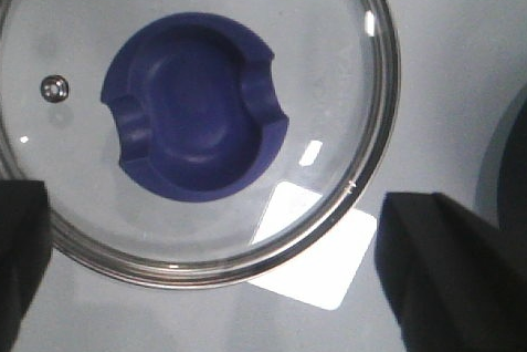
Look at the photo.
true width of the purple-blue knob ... 5.3 centimetres
